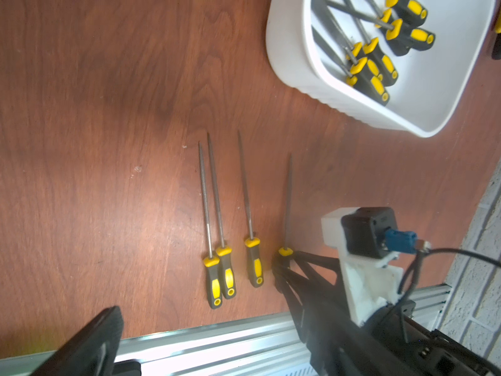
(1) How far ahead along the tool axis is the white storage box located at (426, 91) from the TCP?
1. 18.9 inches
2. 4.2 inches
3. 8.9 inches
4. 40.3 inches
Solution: 3
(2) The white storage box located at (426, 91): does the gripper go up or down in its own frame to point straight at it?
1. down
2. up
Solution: 2
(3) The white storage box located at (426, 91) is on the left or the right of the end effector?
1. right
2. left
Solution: 1
